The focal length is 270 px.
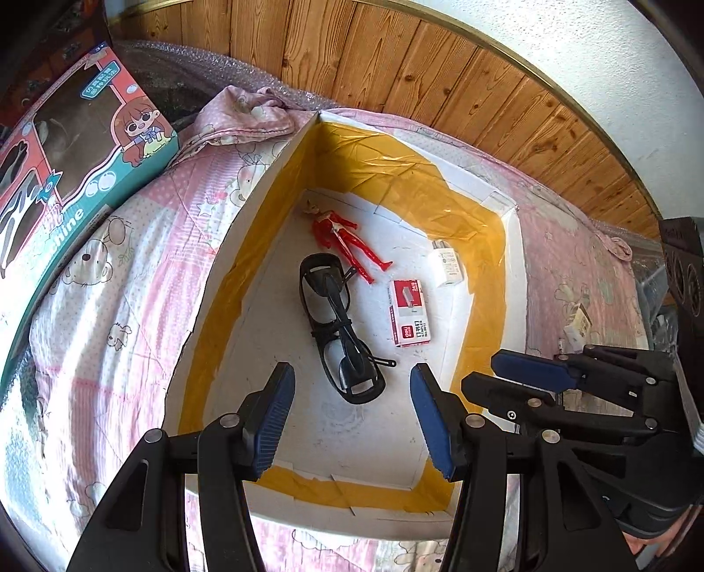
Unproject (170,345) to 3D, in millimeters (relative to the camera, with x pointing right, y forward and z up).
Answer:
(-183, 227, -48)

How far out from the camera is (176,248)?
25.7cm

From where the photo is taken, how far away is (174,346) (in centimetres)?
22.8

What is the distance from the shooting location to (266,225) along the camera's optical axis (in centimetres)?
22.5

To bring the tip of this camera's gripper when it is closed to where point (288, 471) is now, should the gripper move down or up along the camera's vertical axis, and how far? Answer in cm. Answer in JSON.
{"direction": "down", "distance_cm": 11.2}

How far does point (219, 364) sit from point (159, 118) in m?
0.28

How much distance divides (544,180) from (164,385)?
2.461ft

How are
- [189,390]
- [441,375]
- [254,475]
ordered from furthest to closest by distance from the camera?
[441,375]
[189,390]
[254,475]

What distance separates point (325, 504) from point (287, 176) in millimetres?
266

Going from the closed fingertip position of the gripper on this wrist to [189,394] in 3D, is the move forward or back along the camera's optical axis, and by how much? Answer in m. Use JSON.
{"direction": "forward", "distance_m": 0.026}

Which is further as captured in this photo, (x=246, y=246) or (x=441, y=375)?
(x=441, y=375)

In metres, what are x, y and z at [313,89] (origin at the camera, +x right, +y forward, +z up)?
(-0.064, 0.352, 0.350)

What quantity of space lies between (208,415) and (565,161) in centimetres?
72.2

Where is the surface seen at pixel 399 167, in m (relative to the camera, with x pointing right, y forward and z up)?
(0.048, 0.247, 0.132)

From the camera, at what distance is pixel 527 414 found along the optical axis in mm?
94

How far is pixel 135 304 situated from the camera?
226mm

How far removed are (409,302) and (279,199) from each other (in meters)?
0.17

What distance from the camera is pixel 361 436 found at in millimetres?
243

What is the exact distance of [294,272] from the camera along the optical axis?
0.913ft

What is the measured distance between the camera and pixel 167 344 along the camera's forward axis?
22.6cm

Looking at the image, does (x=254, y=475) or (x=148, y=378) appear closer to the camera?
(x=254, y=475)

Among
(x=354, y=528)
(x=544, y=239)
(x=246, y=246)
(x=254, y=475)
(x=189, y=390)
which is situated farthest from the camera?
(x=544, y=239)

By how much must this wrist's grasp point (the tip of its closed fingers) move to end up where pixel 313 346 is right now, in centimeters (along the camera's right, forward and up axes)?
(-3.7, 13.0, -1.3)

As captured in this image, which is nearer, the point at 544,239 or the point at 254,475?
the point at 254,475

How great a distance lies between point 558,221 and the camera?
1.521 feet

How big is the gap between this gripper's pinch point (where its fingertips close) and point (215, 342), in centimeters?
12.3

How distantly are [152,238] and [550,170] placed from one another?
716 mm
